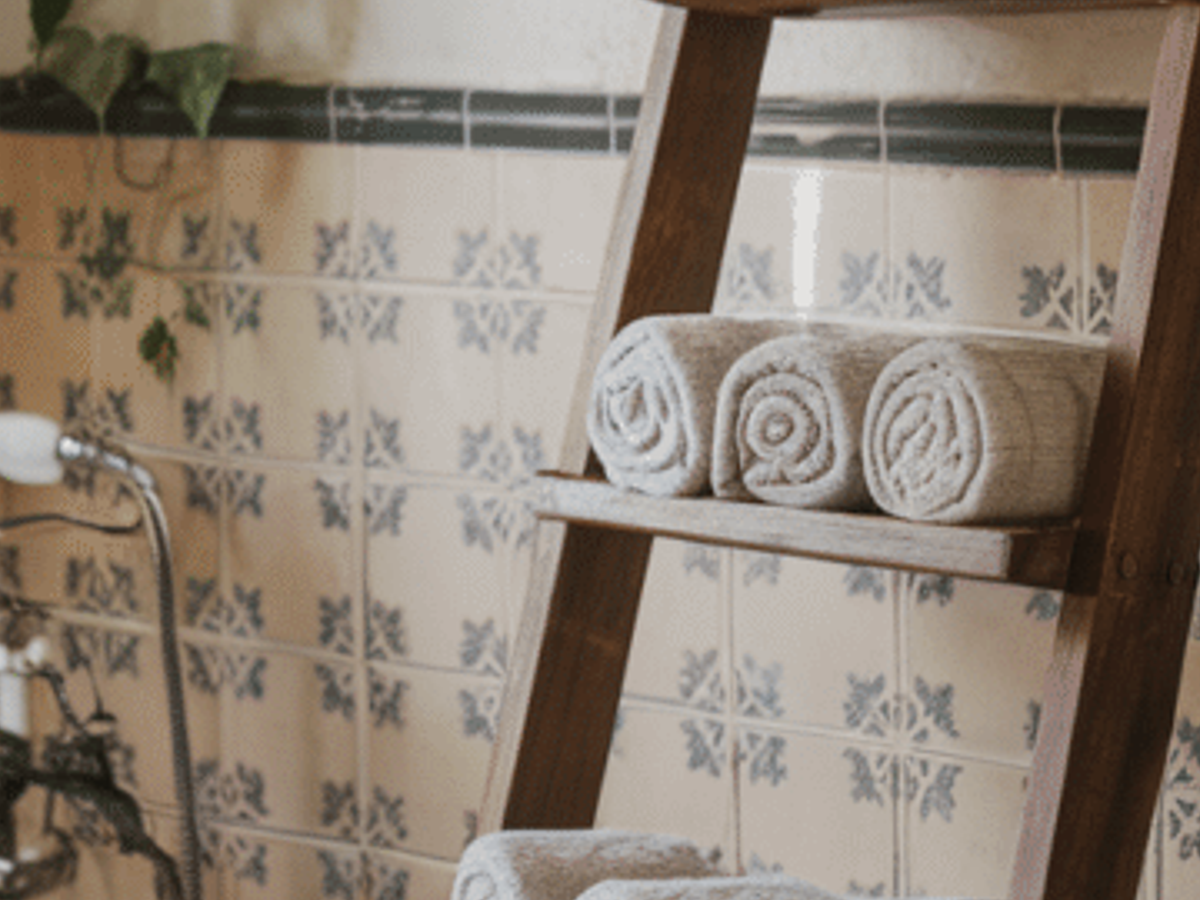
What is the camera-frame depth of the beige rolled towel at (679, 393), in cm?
171.5
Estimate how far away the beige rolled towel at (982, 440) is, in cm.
157.2
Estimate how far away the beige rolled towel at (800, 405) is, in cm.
164.0
